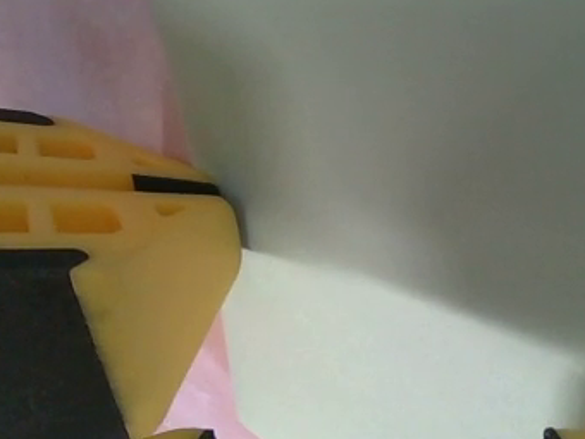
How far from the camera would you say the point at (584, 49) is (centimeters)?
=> 7.3 centimeters
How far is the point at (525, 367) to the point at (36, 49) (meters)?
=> 0.129 meters
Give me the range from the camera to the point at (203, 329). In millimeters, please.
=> 120 millimeters
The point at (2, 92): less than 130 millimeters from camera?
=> No
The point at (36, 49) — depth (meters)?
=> 0.163 meters
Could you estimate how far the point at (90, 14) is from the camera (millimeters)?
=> 142 millimeters
